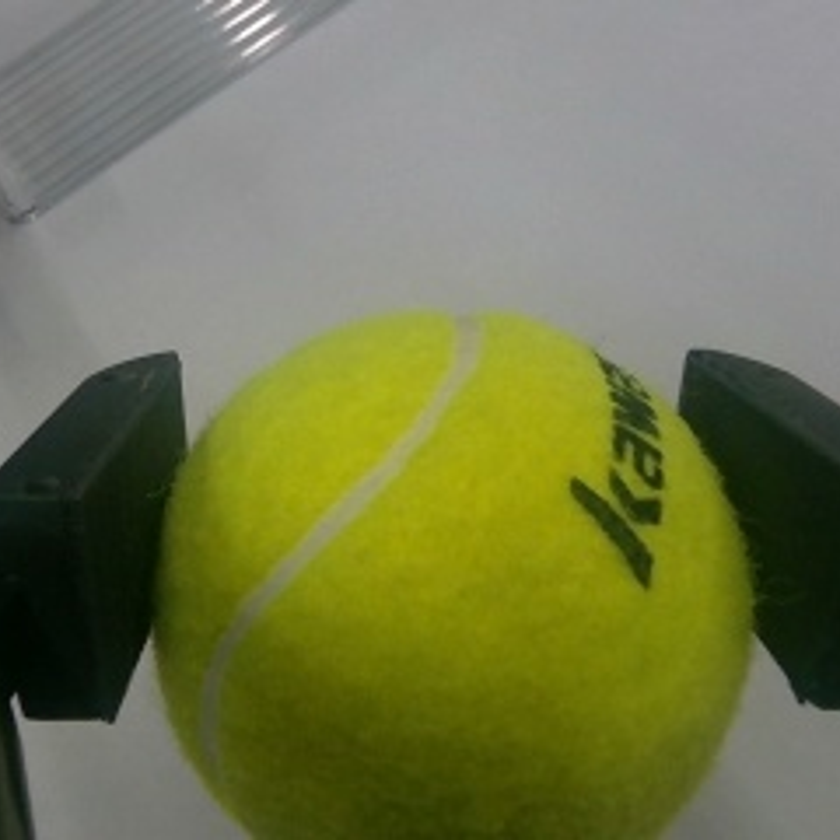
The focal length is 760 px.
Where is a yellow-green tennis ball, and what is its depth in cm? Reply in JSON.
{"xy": [453, 579], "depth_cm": 6.5}
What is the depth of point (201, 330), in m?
0.232
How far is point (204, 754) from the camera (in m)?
0.075
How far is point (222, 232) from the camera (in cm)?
24.9
